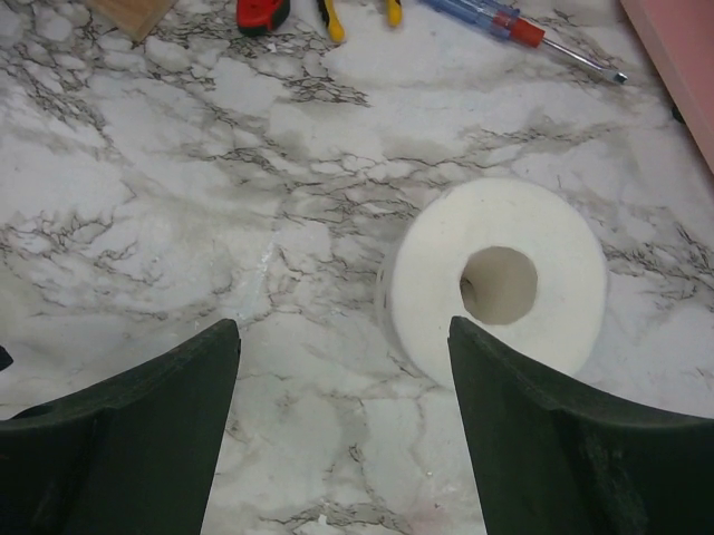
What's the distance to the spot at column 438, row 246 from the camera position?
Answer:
214 mm
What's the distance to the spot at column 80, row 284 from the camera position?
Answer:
322 mm
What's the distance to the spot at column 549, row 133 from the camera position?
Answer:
345 mm
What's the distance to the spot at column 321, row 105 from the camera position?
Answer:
343 mm
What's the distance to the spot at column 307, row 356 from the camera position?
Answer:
320 mm
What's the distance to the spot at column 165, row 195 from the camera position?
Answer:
331 mm
